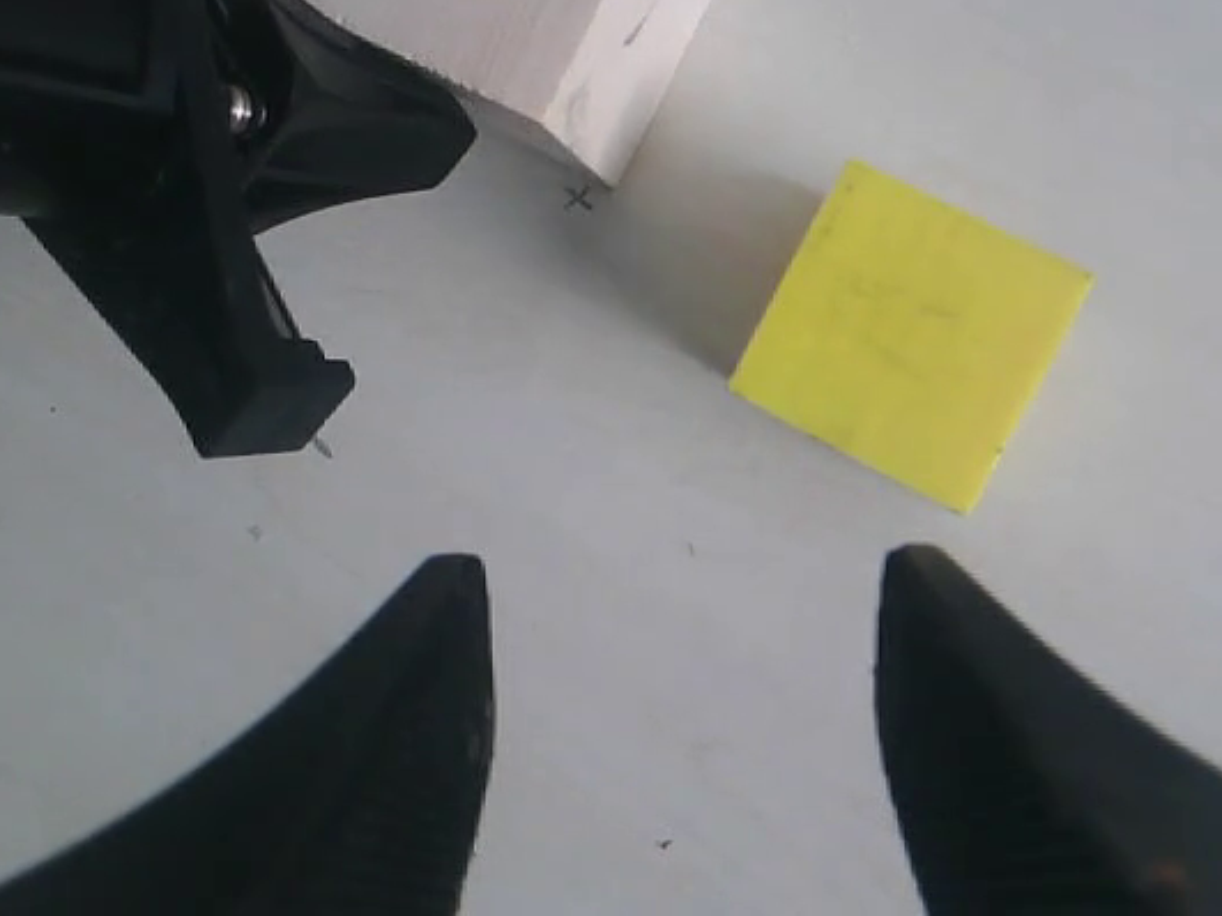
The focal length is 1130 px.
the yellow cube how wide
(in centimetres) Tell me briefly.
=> Roughly 5.9 cm.
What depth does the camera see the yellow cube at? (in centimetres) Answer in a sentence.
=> That's 25.2 cm.
